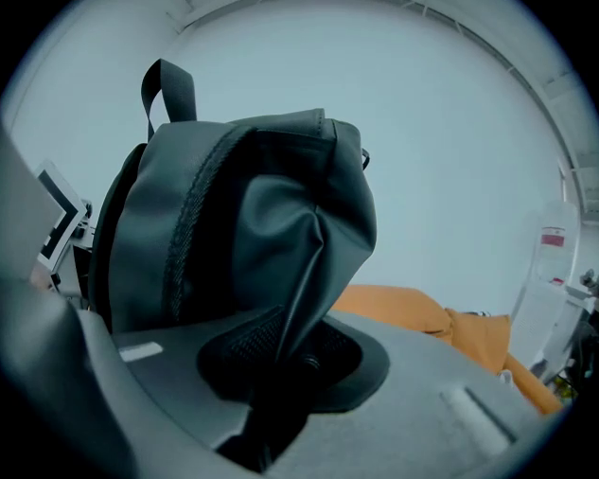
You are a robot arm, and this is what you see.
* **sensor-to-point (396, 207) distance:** 39.5 centimetres
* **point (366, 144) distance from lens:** 38.8 centimetres
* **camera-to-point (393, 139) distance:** 37.1 centimetres
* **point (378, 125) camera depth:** 38.2 centimetres
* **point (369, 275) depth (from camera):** 42.9 centimetres
